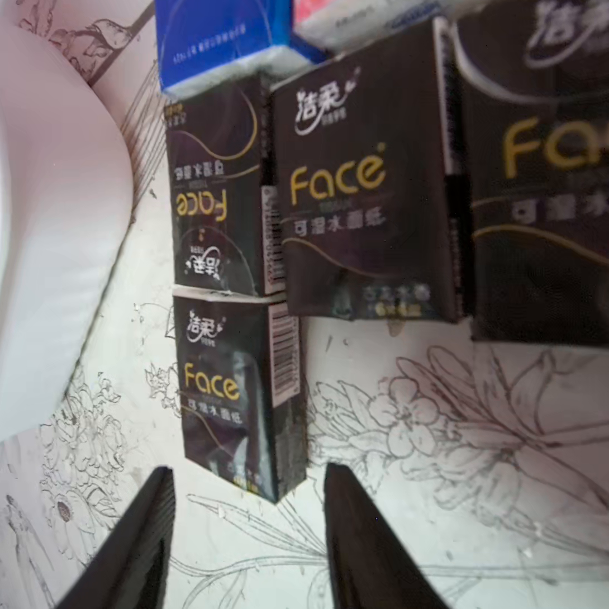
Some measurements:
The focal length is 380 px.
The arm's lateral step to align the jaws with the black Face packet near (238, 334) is 5 millimetres left.
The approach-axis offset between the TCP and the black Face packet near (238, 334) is 39 millimetres.
